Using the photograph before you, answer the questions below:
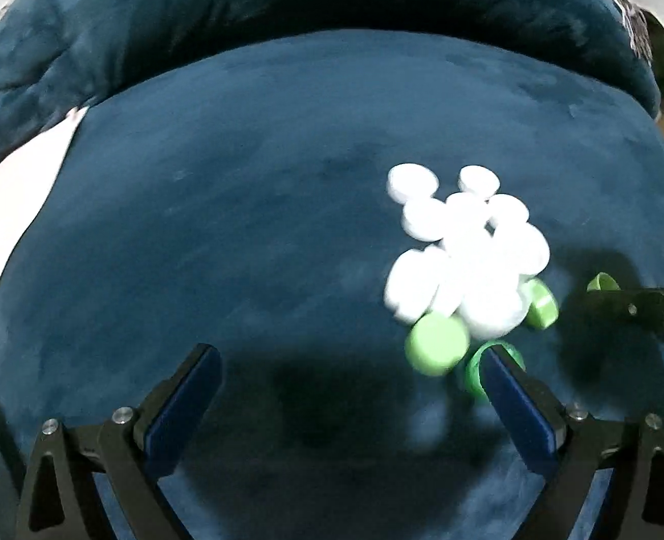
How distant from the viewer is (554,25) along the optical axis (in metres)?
0.27

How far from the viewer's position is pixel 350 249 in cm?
18.0

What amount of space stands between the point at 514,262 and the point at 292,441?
15.1 cm

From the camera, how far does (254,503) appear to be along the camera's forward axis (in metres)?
0.12

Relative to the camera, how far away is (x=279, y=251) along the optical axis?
0.591ft

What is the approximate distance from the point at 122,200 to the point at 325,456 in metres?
0.23

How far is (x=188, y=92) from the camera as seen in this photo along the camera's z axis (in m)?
0.28

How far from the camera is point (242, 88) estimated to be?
27.0 cm

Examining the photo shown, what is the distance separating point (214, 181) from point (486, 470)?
251mm

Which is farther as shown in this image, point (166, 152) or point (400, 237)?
point (166, 152)

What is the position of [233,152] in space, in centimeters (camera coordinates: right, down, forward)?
(-7.9, -9.1, 22.7)

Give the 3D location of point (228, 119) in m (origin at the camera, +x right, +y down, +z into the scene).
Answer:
(-0.096, -0.134, 0.248)

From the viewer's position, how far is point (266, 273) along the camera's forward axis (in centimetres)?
17.3

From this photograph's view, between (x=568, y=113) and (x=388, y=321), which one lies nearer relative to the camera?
(x=388, y=321)

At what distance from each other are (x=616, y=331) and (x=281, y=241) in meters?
0.24

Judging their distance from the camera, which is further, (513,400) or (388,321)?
(388,321)

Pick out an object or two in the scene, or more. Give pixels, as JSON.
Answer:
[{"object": "pink cloth", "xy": [25, 184]}, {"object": "green cap", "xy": [475, 370]}]

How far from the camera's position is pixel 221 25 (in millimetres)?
273
